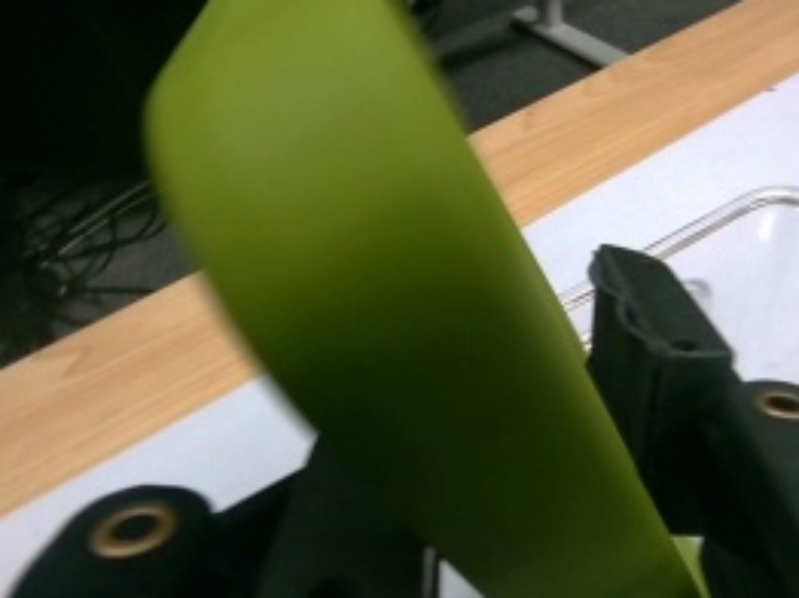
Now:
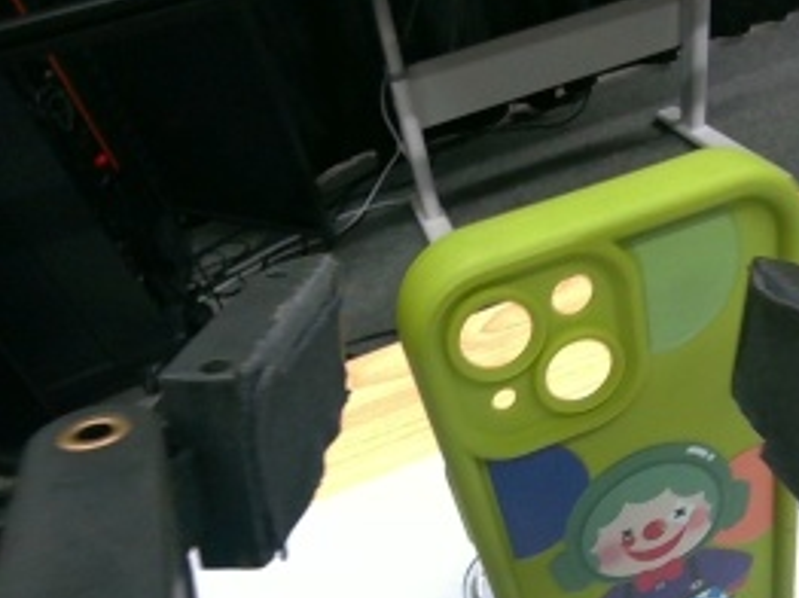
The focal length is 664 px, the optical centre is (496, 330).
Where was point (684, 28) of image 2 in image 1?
out of view
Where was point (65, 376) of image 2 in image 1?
out of view
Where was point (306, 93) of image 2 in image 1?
[125, 18]
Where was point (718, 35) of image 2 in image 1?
out of view
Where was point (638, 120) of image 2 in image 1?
[495, 24]
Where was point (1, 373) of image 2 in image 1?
out of view
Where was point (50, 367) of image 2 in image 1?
out of view
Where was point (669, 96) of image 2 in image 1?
out of view
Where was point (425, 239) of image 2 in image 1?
hidden
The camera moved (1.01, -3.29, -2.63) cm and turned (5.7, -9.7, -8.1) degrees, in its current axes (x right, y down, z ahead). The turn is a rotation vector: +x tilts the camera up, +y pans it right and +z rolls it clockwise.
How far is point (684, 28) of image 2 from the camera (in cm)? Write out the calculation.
In image 1: out of view, so can't triangulate
Depth by eye ≈ 161.7 cm
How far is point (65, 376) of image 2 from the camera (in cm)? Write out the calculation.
In image 1: out of view, so can't triangulate
Depth by eye ≈ 125.1 cm
